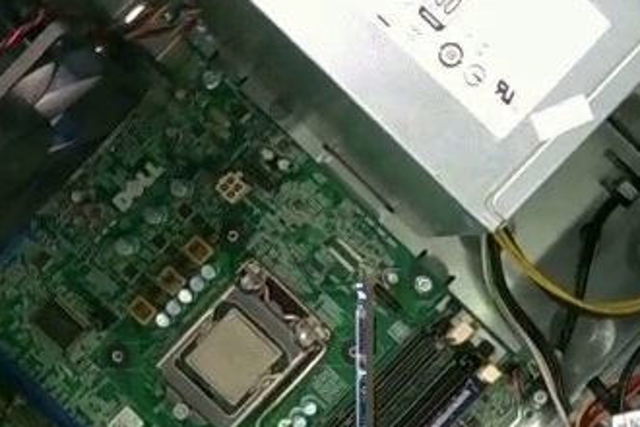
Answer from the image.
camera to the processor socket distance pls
I'd estimate 13.3 inches.
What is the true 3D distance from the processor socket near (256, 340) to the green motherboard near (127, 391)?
Estimated: 2.5 inches.
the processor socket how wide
Just about 2.7 inches.
